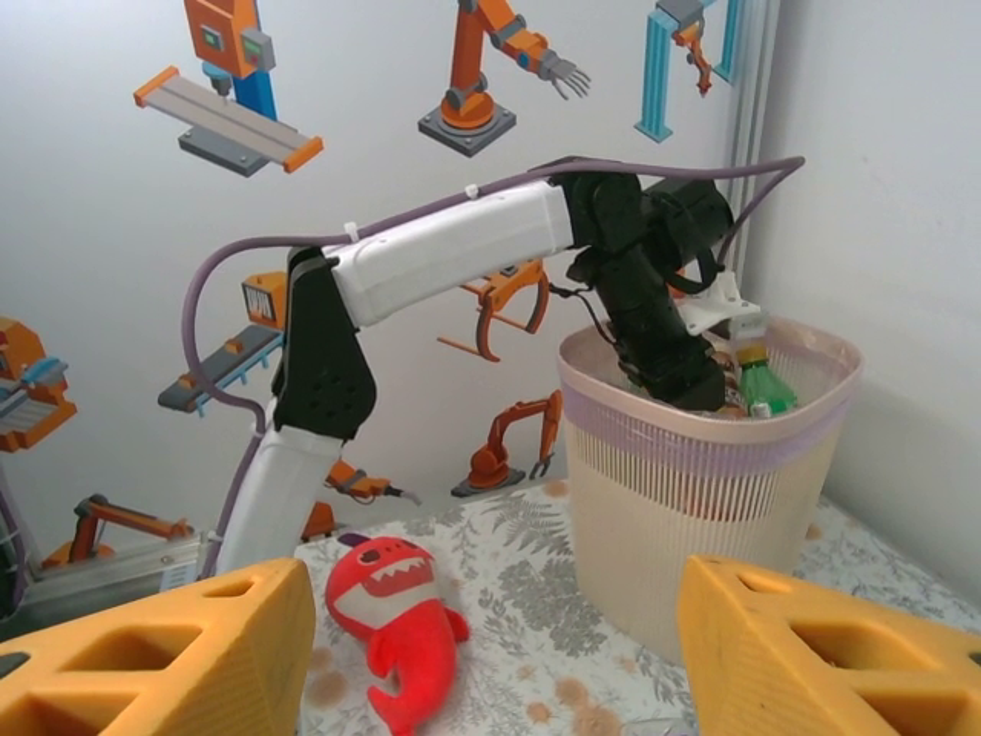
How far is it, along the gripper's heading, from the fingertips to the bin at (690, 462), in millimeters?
337 millimeters

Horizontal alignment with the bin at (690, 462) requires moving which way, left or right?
Right

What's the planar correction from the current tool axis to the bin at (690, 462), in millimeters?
161 millimeters right, 215 millimeters down

